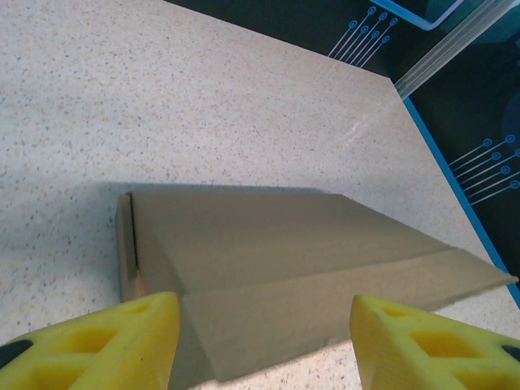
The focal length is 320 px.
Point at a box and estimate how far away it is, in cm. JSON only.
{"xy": [275, 260], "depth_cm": 21.1}
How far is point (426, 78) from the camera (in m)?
0.838
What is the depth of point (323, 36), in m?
0.680
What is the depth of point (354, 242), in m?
0.271
